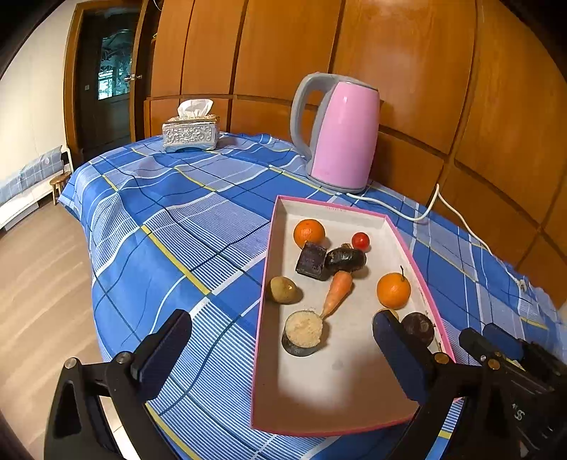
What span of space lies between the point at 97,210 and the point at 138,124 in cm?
168.5

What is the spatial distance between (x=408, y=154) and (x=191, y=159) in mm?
570

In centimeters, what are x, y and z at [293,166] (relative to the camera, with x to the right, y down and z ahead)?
(3.0, -19.8, 51.3)

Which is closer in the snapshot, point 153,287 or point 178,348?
point 178,348

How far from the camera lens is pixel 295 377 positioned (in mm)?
153

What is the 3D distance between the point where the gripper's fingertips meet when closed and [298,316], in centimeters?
4.8

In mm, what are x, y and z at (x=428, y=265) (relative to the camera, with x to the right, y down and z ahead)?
(241, 31, 299)

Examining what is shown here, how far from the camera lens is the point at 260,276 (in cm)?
23.3

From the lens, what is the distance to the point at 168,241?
250mm

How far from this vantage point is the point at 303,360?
6.49 inches

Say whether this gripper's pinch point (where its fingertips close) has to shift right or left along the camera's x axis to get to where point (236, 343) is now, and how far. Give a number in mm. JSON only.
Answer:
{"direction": "left", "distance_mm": 39}

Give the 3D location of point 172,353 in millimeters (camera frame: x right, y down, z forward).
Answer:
(-48, 47, 79)

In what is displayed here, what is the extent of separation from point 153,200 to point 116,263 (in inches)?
5.25

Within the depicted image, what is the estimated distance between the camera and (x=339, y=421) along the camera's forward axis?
12.4 centimetres

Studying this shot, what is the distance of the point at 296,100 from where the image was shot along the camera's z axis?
34.3cm

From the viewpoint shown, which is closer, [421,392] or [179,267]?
[421,392]

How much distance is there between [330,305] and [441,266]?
9.99 inches

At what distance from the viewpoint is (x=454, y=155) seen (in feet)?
1.280

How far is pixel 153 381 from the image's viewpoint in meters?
0.059

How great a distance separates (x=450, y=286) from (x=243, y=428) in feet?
1.140

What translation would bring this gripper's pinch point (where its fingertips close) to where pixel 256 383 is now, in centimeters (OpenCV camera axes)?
(-1.9, 7.1, 1.3)

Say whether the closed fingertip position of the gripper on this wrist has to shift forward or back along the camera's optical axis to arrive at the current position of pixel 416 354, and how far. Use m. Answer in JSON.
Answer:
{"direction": "back", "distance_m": 0.065}

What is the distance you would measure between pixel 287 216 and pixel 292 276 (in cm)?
12.2

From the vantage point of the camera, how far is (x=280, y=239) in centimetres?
28.2

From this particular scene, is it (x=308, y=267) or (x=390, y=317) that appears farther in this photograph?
(x=308, y=267)

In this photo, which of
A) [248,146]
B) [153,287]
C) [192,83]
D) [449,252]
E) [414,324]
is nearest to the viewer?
[414,324]

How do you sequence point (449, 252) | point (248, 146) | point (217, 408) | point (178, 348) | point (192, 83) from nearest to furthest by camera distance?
point (178, 348) < point (217, 408) < point (449, 252) < point (248, 146) < point (192, 83)
